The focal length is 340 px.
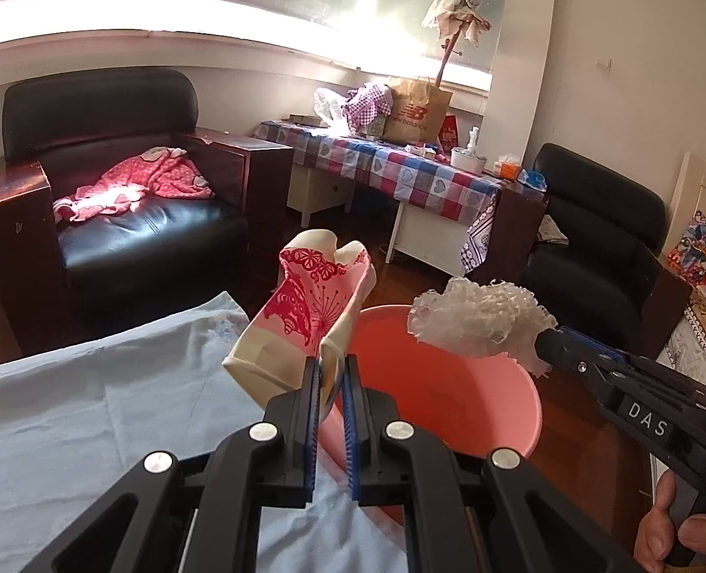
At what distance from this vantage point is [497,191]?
1.194 meters

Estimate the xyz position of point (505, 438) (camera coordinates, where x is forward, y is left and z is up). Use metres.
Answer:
(0.308, -0.162, -0.159)

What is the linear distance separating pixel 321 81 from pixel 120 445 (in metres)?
2.172

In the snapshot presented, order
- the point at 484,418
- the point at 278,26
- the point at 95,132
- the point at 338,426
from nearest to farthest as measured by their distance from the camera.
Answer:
the point at 338,426
the point at 484,418
the point at 95,132
the point at 278,26

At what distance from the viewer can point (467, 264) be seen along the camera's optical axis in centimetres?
131.2

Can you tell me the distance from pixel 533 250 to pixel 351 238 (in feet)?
3.113

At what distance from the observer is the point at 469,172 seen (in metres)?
1.385

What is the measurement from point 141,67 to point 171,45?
0.167 metres

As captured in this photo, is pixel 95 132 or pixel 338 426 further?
pixel 95 132

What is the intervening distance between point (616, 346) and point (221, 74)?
2.086 meters

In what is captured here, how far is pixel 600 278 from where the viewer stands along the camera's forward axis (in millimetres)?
1077

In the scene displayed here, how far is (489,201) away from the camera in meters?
1.228

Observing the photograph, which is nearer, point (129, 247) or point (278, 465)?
point (278, 465)

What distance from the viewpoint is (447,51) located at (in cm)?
152.5

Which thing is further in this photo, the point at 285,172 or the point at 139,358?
the point at 285,172

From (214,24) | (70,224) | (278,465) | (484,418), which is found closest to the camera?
(278,465)

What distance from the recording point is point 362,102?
157.7 centimetres

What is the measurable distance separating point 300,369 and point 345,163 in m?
1.522

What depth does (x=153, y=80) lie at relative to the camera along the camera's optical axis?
3.168ft

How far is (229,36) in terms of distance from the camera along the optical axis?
117.1 centimetres

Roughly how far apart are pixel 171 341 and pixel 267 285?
901 millimetres

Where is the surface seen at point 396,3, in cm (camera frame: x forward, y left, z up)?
(168.0, -32.9, 188.1)

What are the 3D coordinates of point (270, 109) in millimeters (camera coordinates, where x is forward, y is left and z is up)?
(1684, 446, 989)
